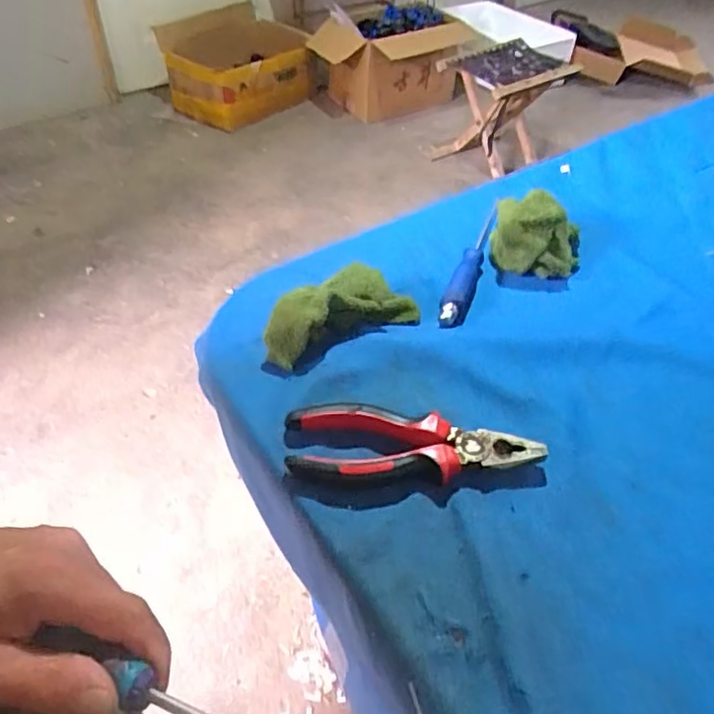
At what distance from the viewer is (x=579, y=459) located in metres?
0.412

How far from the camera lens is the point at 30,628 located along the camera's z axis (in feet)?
0.941

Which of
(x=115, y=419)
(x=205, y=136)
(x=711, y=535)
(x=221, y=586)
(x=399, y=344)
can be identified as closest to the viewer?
(x=711, y=535)

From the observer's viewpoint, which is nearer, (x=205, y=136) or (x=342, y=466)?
(x=342, y=466)

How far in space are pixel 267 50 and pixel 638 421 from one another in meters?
1.970

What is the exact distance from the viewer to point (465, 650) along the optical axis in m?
0.327

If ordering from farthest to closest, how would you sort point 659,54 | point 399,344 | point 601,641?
point 659,54
point 399,344
point 601,641

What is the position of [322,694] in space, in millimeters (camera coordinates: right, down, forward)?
(-49, 480, 916)

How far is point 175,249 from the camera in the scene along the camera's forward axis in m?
1.596

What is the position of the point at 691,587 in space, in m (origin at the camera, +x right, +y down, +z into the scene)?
(0.184, 0.126, 0.355)

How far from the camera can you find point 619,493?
1.297 feet

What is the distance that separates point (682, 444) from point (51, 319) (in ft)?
4.420

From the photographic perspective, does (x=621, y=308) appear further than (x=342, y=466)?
Yes

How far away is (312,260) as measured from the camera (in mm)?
534

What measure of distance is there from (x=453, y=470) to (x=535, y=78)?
1.547 m

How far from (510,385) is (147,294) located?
1.207 metres

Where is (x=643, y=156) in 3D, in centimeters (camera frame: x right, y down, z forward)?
(31.9, -22.4, 68.6)

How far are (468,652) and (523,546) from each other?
7.0 centimetres

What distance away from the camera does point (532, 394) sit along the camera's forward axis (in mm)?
443

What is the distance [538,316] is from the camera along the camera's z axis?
498mm

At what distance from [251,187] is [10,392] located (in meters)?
0.868

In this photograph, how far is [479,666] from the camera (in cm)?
32.2

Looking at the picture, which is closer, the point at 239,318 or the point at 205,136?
the point at 239,318
